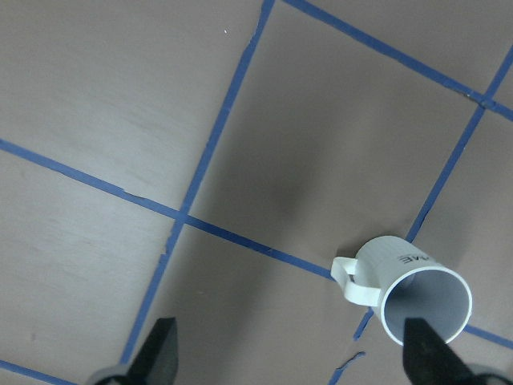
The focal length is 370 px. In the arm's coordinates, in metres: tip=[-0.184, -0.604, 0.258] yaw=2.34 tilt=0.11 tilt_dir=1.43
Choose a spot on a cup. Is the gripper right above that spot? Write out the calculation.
Cup: at (397, 281)
Going straight down, the gripper lands at: (254, 201)
Offset right in the picture ≈ 0.129 m
Offset up in the picture ≈ -0.061 m
Picture right, in the arm's axes = (cos(yaw), sin(yaw)) = (cos(2.34), sin(2.34)) = (-0.696, 0.718)
Picture up, in the arm's axes = (-sin(yaw), cos(yaw)) = (-0.718, -0.696)
Move = offset right × picture right + offset up × picture up = 0.129 × (-0.696, 0.718) + (-0.061) × (-0.718, -0.696) = (-0.046, 0.135) m
New position = tip + move = (-0.184, -0.604) + (-0.046, 0.135) = (-0.230, -0.469) m
Distance to move = √((-0.046)² + 0.135²) = 0.143 m
Lined up (within 0.02 m)? 0.143 ≥ 0.02, so no
